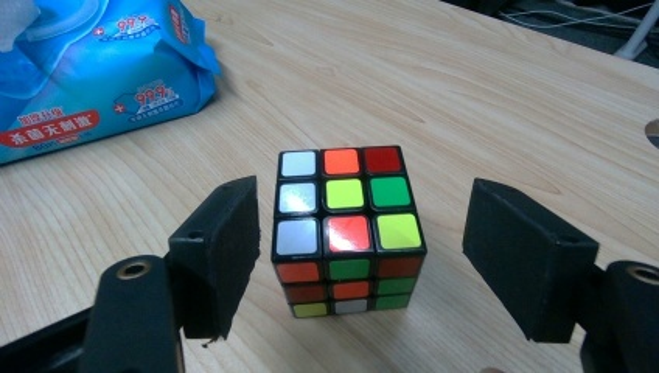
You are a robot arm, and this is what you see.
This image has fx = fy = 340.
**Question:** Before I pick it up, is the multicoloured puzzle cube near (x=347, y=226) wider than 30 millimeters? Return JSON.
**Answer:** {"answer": true}

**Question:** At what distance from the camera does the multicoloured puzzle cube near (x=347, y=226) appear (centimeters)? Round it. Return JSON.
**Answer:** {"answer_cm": 13}

